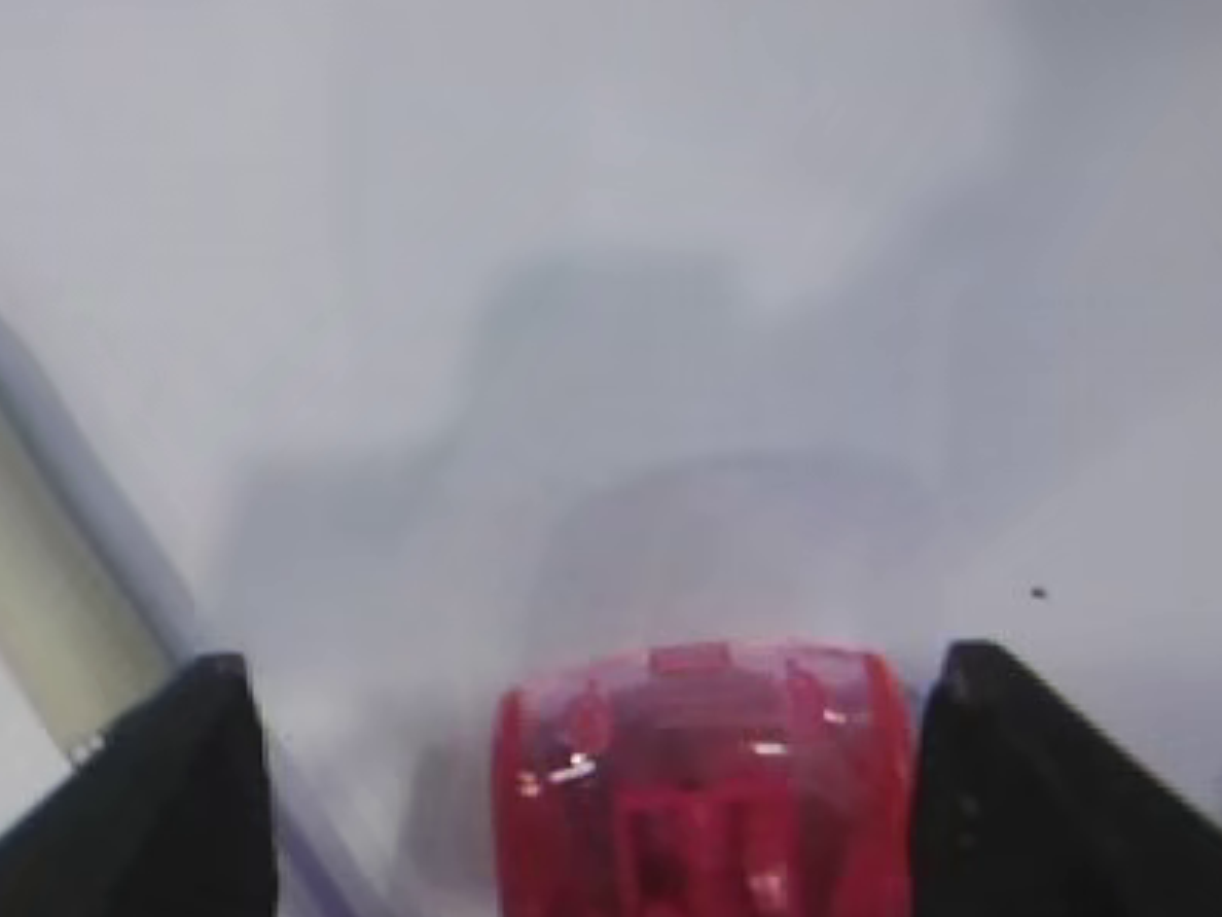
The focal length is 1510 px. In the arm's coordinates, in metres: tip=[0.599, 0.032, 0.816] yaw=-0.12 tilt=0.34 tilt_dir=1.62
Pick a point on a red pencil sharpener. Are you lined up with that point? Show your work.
Red pencil sharpener: at (708, 915)
Going straight down, the gripper lands at: (590, 616)
Gap right in the picture ≈ 0.011 m
Gap up in the picture ≈ -0.023 m
Picture right, in the arm's axes = (cos(yaw), sin(yaw)) = (cos(-0.12), sin(-0.12)) = (0.993, -0.120)
Picture up, in the arm's axes = (-sin(yaw), cos(yaw)) = (0.120, 0.993)
Move = gap right · picture right + gap up · picture up = 0.011 · (0.993, -0.120) + (-0.023) · (0.120, 0.993) = (0.008, -0.024) m
Target = tip + move = (0.599, 0.032) + (0.008, -0.024) = (0.607, 0.008) m
Distance to move = √(0.008² + (-0.024)²) = 0.025 m
Lined up (within 0.02 m)? 0.025 ≥ 0.02, so no
